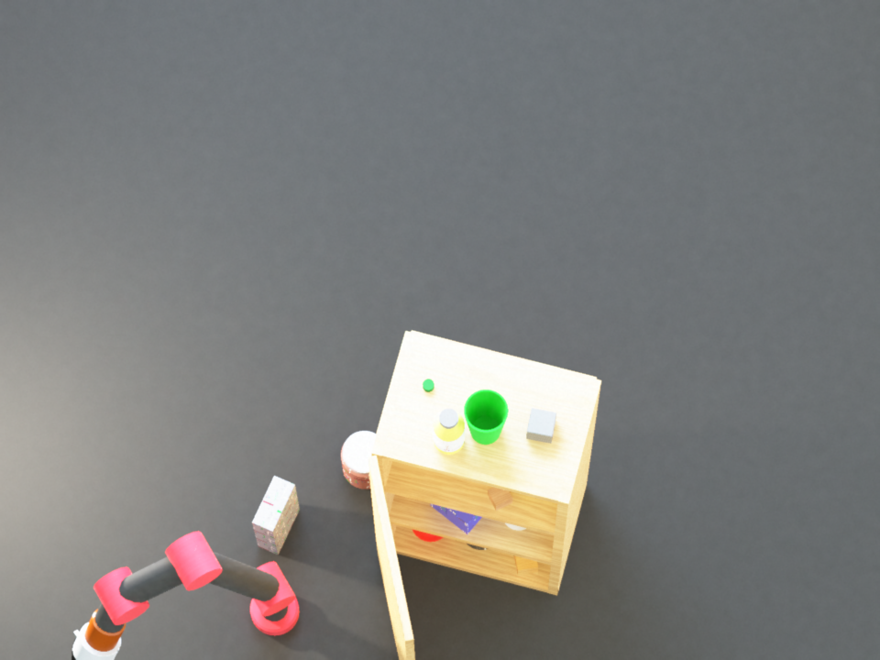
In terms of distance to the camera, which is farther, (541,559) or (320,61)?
(320,61)

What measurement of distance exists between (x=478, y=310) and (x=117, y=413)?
2.234ft

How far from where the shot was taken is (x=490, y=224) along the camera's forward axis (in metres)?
5.78

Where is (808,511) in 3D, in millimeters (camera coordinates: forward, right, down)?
(5607, 656, 324)

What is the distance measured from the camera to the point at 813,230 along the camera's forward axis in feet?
18.94

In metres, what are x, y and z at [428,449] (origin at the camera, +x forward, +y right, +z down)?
(4.999, -0.018, 0.190)

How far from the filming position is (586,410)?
16.461 ft

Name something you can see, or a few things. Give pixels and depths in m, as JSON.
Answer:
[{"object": "cube", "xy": [500, 498], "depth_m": 5.151}, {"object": "cup", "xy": [486, 415], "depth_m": 5.009}]

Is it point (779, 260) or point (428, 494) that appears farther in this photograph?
point (779, 260)

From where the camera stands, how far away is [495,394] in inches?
193.71

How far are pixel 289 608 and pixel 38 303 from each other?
0.74m

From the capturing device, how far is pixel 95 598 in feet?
18.26

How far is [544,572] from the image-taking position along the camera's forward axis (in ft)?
18.23

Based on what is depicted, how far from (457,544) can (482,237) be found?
23.04 inches

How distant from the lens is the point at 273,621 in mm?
5511

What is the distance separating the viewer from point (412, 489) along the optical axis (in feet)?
17.02

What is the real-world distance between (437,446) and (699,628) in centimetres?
80.3
